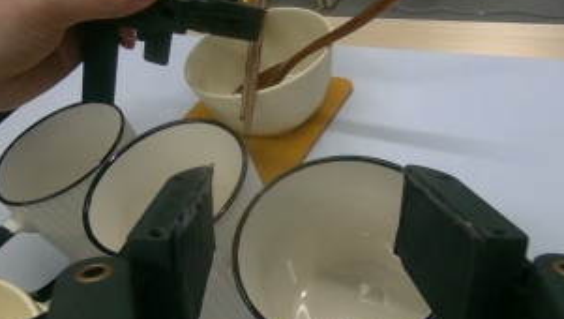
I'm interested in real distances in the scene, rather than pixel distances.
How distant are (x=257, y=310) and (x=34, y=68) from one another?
0.217 m

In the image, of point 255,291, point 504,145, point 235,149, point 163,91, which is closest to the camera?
point 255,291

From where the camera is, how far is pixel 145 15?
25.1 cm

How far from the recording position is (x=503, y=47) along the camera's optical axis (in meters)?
0.394

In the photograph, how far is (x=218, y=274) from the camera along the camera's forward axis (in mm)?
196

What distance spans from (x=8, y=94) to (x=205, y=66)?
15.1 cm

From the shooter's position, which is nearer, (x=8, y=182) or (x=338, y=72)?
(x=8, y=182)

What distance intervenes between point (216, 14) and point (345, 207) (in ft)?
0.500

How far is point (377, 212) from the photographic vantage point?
20.0 centimetres

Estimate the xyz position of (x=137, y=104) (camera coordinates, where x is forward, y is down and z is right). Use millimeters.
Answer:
(437, -60, -156)

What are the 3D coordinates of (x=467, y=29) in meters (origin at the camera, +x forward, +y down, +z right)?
(0.427, -0.135, 0.192)

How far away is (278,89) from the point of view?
0.281 metres

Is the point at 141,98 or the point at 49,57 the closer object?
the point at 49,57

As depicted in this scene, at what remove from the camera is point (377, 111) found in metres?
0.342

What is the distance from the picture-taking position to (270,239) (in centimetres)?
19.7

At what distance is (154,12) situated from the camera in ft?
0.817

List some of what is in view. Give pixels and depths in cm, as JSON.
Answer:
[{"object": "orange mat", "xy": [287, 154], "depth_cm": 32.5}]

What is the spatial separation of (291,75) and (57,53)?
0.636 ft
